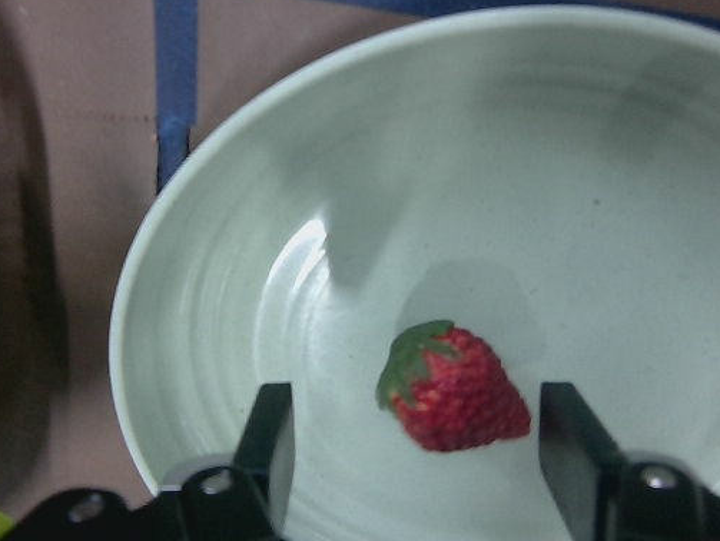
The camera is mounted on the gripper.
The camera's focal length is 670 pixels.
- depth of the spot at pixel (380, 83) (mm): 131
- the spot at pixel (703, 421) depth estimate (mm): 182
- point-to-point distance the spot at pixel (355, 457)–the spot at pixel (703, 421) (mm): 98
- the spot at pixel (355, 457) depth estimate (mm): 201
- deeper object, the spot at pixel (73, 308) vs the spot at pixel (348, 132): spot at pixel (73, 308)
- camera range to the spot at pixel (15, 67) (mm): 157
- the spot at pixel (148, 234) observed depth (mm): 146
- distance between the spot at pixel (73, 308) and the spot at pixel (148, 234) (mm): 61
